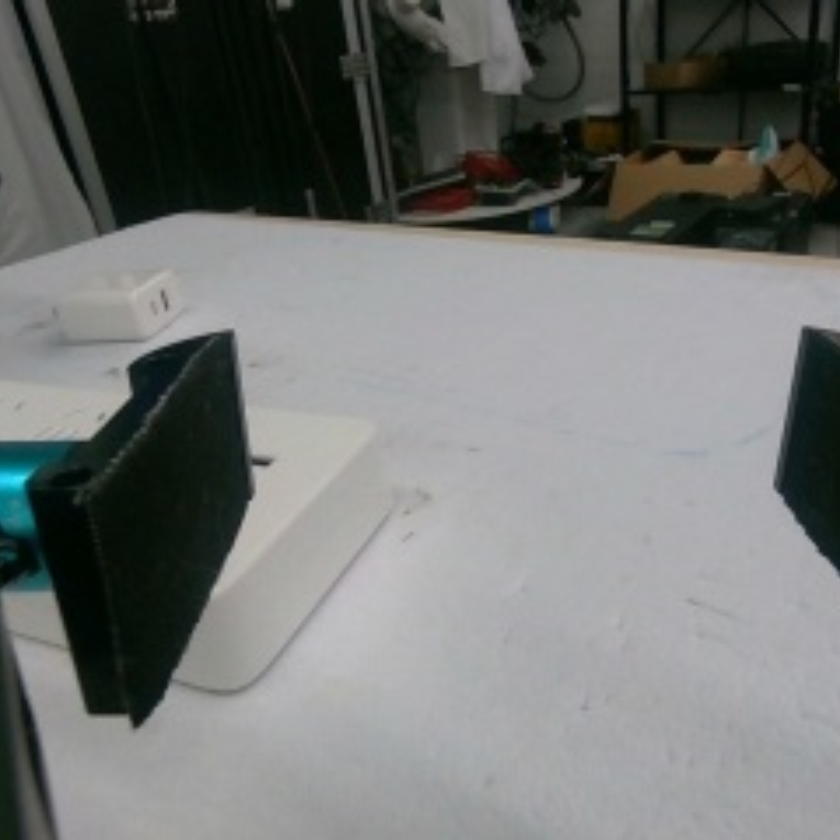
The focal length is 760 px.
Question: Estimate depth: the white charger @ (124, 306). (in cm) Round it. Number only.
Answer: 40

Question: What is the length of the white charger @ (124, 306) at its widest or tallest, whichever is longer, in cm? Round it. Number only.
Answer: 7

